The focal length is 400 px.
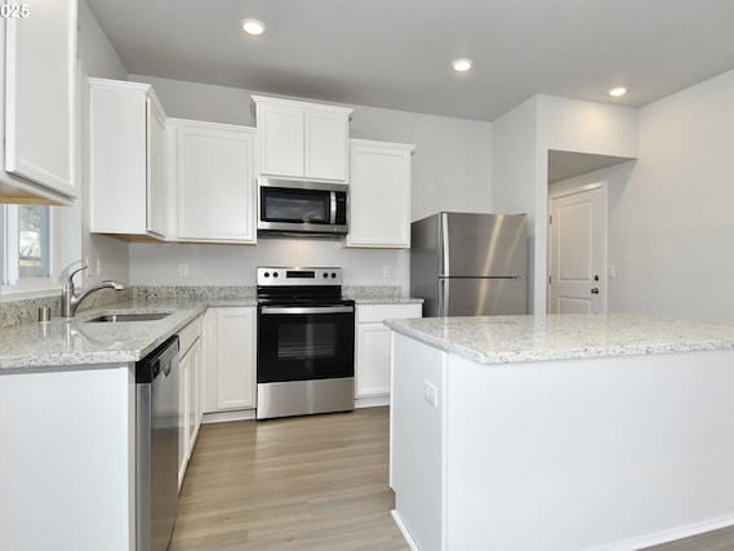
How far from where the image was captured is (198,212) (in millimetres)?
3147

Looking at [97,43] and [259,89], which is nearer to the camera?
[97,43]

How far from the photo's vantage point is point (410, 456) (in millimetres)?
1727

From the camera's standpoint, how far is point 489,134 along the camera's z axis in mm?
4317

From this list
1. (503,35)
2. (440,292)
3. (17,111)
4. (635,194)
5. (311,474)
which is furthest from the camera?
(635,194)

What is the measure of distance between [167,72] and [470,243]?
2.84 meters

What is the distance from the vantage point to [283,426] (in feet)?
9.82

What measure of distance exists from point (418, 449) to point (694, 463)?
117 cm

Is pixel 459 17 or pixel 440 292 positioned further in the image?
pixel 440 292

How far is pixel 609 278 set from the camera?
13.7ft

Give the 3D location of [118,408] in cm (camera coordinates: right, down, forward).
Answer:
(-73, 39, 123)

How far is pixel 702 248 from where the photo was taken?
329 cm

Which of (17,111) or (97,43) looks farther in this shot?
(97,43)

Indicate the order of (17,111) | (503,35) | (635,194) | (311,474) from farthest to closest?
(635,194) > (503,35) > (311,474) > (17,111)

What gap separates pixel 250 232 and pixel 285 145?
751 millimetres

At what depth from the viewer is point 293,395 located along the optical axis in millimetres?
3113

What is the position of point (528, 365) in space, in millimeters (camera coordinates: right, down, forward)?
(584, 326, 1439)

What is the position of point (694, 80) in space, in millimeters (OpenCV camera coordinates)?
(2732, -1623, 3264)

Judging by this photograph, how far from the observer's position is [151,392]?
1379mm

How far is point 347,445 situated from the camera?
104 inches

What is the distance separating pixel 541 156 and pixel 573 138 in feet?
1.31

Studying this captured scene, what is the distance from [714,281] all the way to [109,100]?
4550mm

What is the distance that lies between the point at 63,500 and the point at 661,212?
178 inches
